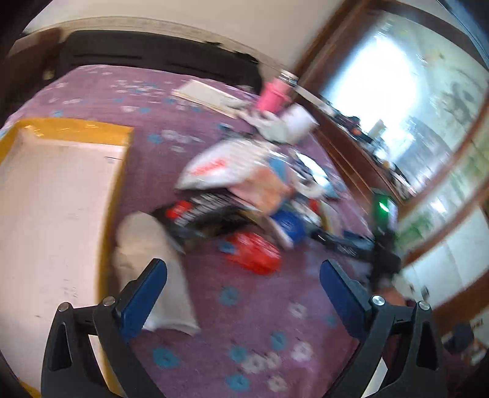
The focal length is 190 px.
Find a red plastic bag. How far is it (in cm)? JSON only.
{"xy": [254, 253], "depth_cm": 19.1}
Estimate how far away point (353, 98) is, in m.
1.164
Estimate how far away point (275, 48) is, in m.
1.348
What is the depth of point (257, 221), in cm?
24.6
